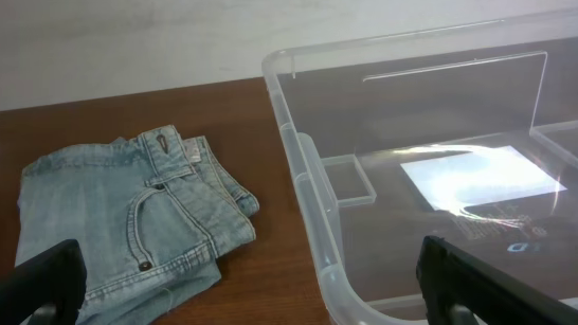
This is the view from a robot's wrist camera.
**Suppose you drive the end effector forward by 40cm. Would you still come up short of the blue garment at 124,196? Answer yes or no.**
no

**Suppose you drive the end effector forward by 53cm. Would you still come up short of the container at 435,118? Answer yes or no.**
no

**You're trying to reach the container. Move left or right?**
right

**How far left or right should I steer the arm to line up with the blue garment at 124,196, in centimeters?**
left 12.9cm

